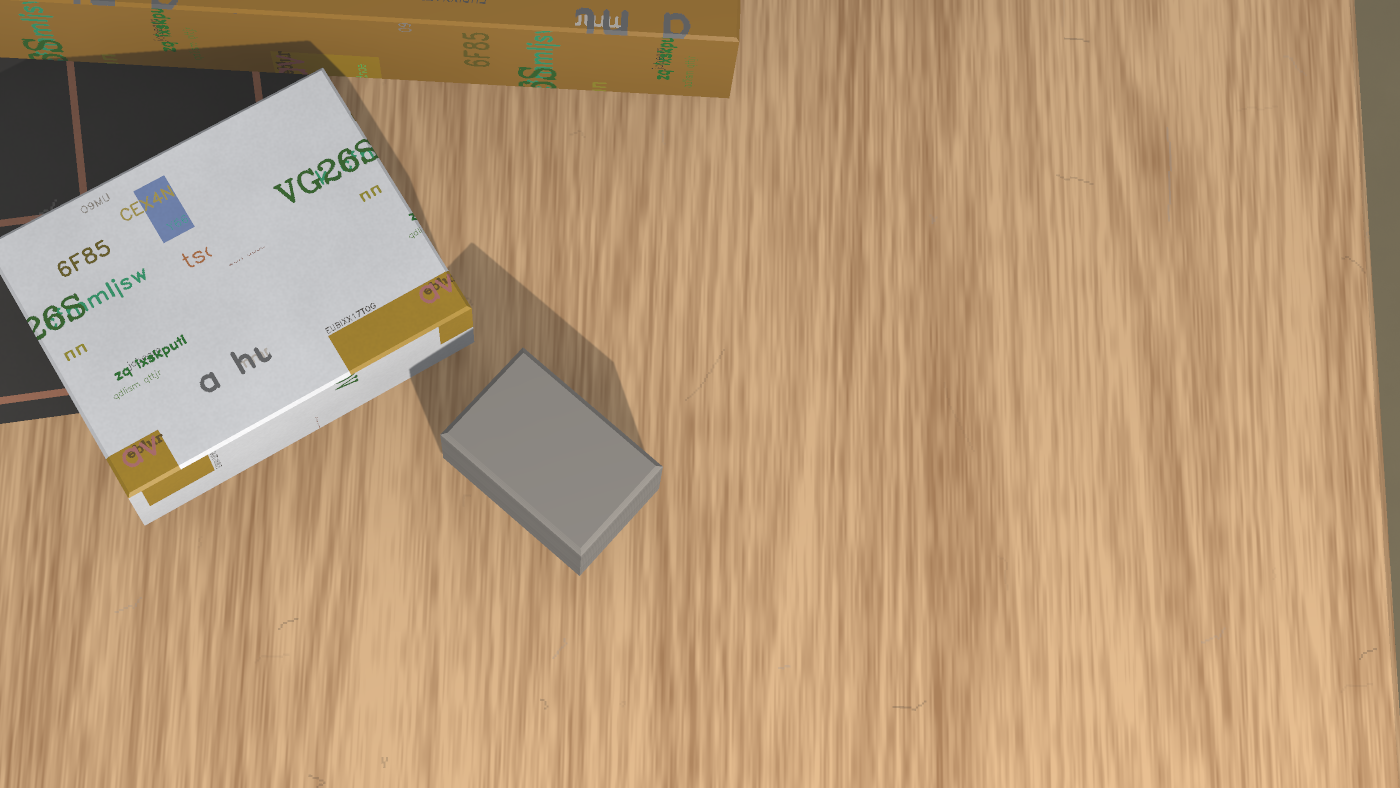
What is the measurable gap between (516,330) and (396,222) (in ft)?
0.14

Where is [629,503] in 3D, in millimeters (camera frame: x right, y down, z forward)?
(-16, 25, 589)

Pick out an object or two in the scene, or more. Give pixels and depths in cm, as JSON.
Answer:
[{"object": "block", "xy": [551, 461], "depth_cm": 59.0}]

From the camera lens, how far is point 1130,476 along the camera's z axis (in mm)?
620

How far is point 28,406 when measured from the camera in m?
0.61

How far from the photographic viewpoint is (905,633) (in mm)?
606

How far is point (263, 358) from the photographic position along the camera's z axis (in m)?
0.59

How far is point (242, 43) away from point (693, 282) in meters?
0.12

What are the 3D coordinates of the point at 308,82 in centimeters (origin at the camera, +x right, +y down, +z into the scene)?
(-9.2, -7.3, 60.8)

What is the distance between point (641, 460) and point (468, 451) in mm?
39

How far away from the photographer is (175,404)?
58.3 centimetres

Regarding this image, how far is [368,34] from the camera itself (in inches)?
24.12

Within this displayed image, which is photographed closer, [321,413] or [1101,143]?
[321,413]

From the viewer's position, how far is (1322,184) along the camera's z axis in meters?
0.65

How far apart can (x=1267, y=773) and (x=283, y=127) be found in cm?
27.4

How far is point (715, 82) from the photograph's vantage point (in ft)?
2.07

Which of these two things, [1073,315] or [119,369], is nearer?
[119,369]
